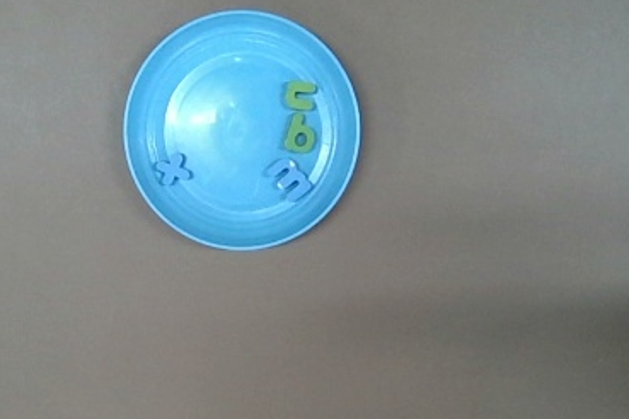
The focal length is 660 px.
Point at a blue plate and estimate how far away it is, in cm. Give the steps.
Location: (241, 132)
Endpoints: (242, 11), (242, 249)
Apparent span = 249 - 11 = 238 px
Actual span: about 19.9 cm
Depth = focal length * actual span / apparent span = 660 * 19.9 / 238 = 55.2 cm
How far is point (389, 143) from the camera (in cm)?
57.7
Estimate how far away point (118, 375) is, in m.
0.622
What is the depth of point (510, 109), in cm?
56.9
